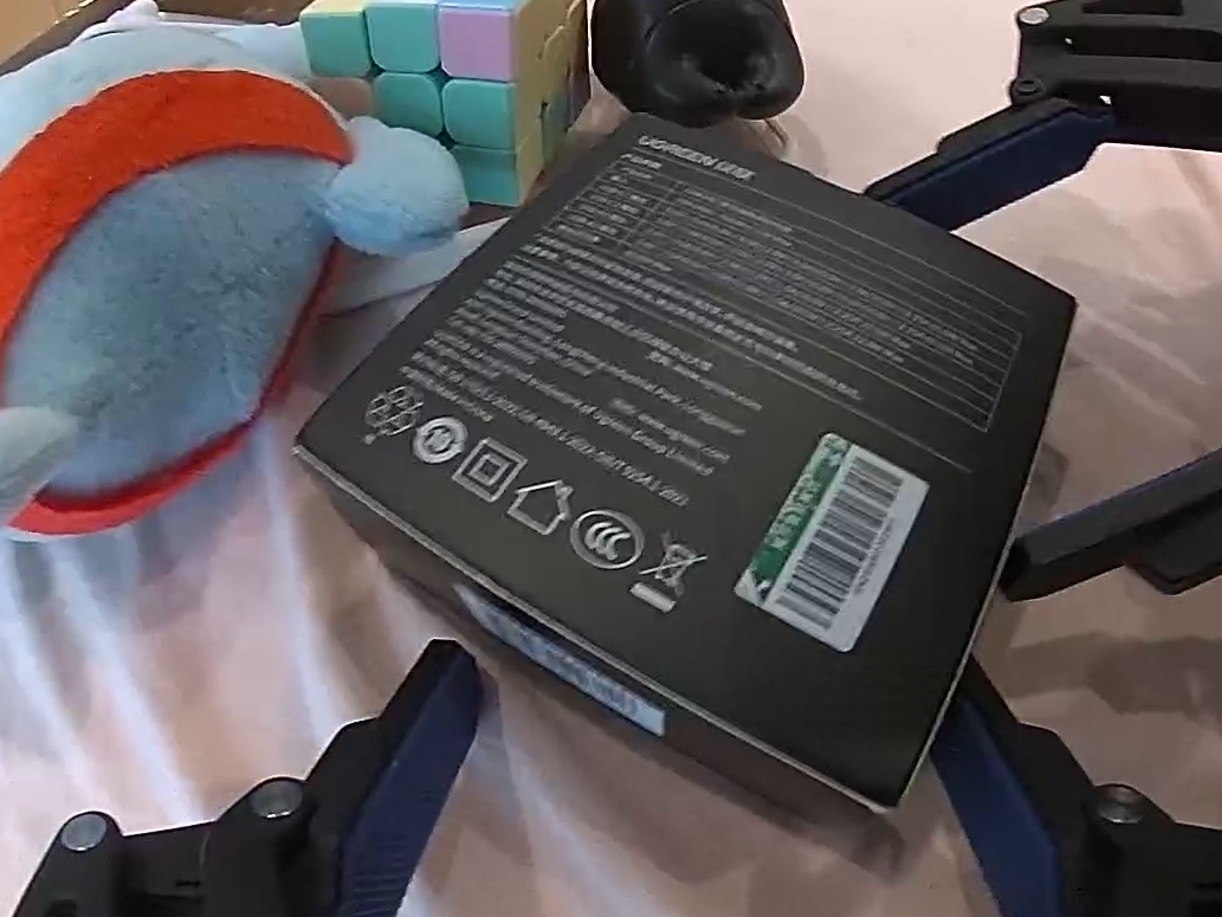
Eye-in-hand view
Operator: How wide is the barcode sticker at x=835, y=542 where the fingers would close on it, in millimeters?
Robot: about 17mm
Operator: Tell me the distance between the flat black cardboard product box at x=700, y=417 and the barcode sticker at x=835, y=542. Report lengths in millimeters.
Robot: about 26mm
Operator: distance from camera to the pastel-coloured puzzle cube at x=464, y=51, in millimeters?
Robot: about 142mm
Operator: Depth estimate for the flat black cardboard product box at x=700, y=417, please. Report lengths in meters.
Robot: about 0.104m
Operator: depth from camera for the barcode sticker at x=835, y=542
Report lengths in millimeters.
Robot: about 95mm
